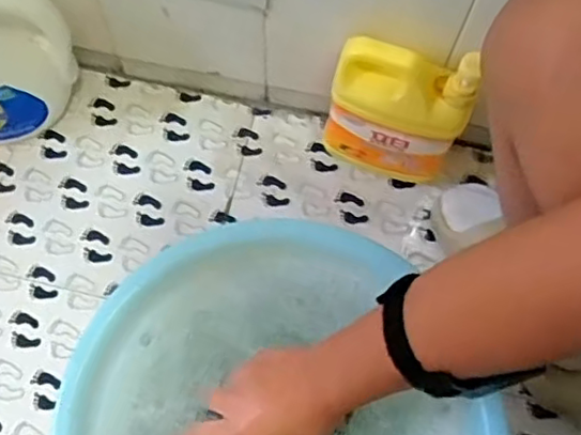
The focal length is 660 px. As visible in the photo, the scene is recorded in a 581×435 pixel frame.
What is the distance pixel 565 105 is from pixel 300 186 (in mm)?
524

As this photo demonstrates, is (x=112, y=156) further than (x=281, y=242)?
Yes

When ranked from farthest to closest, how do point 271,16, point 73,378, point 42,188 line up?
point 42,188, point 271,16, point 73,378

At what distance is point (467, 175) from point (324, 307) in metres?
0.377

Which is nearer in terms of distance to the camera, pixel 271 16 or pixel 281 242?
pixel 281 242

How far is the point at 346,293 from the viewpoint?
0.574 meters

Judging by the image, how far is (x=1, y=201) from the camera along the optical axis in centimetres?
83.3

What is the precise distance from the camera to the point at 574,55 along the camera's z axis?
335 mm

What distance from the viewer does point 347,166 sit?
0.859m

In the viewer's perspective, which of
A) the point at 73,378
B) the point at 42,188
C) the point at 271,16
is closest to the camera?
the point at 73,378

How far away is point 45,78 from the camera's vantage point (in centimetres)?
76.5

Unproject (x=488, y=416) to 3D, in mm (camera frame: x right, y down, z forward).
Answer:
(158, 159, 539)

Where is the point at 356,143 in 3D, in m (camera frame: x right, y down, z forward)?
(0.078, -0.088, 0.784)

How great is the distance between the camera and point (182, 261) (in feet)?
1.866

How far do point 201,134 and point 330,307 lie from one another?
38.0 centimetres

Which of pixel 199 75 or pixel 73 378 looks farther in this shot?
pixel 199 75

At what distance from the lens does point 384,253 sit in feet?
1.861

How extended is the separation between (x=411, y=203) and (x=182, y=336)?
39.6 cm

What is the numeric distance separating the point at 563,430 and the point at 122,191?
23.33 inches

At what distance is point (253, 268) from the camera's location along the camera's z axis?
0.577m

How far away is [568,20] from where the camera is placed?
1.098 ft

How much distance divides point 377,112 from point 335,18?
0.107 metres

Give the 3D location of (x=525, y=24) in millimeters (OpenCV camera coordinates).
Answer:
(127, -105, 360)
